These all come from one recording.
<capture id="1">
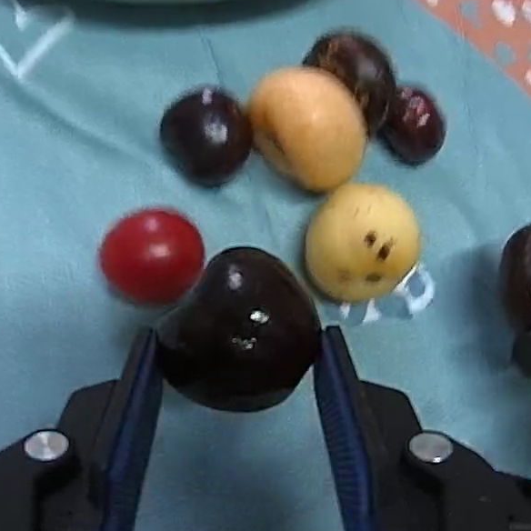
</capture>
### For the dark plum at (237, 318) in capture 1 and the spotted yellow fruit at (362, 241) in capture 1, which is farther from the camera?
the spotted yellow fruit

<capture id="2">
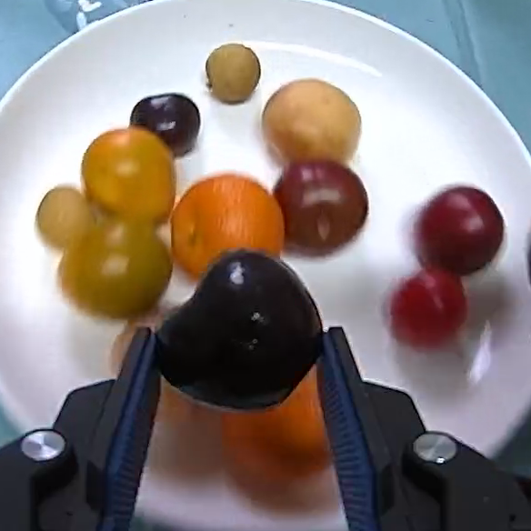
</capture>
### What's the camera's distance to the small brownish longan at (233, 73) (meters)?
roughly 0.261 metres

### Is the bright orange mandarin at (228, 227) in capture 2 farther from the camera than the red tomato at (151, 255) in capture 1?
yep

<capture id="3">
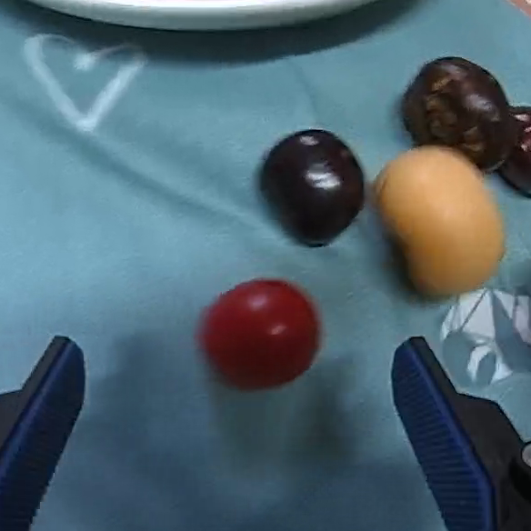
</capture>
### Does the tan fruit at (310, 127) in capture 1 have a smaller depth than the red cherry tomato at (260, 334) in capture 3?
nope

